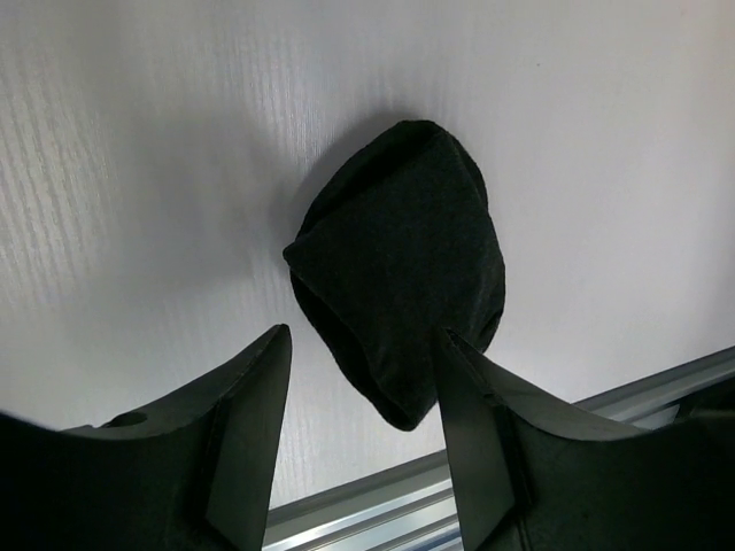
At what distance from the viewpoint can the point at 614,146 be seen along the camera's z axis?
0.719 ft

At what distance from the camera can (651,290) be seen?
11.25 inches

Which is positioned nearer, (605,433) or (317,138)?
(605,433)

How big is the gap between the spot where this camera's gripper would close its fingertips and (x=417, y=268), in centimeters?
3.9

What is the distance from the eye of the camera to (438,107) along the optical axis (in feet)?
0.56

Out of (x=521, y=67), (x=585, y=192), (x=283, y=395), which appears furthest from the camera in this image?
(x=585, y=192)

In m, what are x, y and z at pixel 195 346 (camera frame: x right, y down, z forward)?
(-0.066, 0.025, 0.171)

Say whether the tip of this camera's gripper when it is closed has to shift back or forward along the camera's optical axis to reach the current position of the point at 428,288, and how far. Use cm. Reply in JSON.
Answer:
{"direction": "forward", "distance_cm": 2.9}

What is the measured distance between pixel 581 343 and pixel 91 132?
27.3 cm

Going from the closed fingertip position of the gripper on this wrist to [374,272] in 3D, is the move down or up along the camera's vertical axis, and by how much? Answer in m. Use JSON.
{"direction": "up", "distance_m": 0.022}

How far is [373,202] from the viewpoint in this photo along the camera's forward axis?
15.7 centimetres

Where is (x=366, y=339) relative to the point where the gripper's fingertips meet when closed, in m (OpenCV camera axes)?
(0.001, 0.004, 0.024)

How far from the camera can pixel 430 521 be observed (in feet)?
0.95

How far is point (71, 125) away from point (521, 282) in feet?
0.66

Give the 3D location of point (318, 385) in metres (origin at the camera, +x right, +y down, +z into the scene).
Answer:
(-0.023, 0.048, 0.204)

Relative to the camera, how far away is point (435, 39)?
16.0 cm

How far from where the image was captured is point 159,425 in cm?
6.7

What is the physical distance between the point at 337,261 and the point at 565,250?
0.454ft

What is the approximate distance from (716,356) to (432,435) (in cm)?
27.6

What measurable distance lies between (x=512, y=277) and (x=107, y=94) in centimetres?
18.6

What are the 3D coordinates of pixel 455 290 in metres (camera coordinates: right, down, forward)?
(0.035, 0.005, 0.183)

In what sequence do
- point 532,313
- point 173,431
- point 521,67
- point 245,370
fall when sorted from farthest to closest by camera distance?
point 532,313, point 521,67, point 245,370, point 173,431

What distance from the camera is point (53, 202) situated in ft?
0.43

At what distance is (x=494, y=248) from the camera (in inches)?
7.36

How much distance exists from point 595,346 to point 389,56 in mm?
224

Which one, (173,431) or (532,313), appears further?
(532,313)

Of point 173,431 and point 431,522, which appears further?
point 431,522
